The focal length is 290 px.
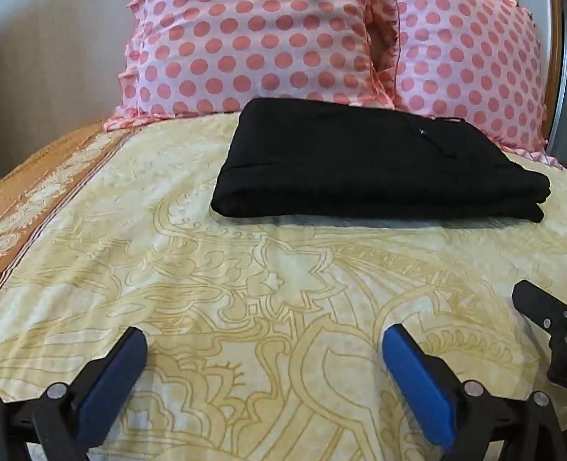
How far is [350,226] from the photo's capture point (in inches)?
7.17

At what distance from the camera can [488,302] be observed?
12.9 cm

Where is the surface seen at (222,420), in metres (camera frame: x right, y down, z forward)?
(-0.021, 0.067, 0.084)

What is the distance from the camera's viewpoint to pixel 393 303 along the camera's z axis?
130mm

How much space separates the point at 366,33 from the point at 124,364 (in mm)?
568

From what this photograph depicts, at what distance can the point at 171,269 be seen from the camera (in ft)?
0.471

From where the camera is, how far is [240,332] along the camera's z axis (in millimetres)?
115

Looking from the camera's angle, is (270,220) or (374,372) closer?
(374,372)

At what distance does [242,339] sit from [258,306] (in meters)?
0.019

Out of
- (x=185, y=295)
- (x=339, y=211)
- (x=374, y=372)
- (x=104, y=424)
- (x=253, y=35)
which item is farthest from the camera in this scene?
(x=253, y=35)

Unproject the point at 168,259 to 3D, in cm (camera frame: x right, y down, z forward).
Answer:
(-6.4, 1.6, 15.0)

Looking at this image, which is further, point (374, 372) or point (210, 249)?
point (210, 249)

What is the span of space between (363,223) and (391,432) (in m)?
0.132

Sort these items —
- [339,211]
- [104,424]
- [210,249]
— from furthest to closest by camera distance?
[339,211] → [210,249] → [104,424]

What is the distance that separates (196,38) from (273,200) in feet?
1.250

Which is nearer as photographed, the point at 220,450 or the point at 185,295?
the point at 220,450

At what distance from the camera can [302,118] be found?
0.295 meters

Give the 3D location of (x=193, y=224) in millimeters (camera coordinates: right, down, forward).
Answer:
(-58, -4, 178)

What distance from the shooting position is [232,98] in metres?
0.421

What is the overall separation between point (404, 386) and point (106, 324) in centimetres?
13.2

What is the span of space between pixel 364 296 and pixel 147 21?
55.5cm

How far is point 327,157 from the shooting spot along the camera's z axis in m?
0.211

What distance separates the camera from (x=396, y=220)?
190 mm
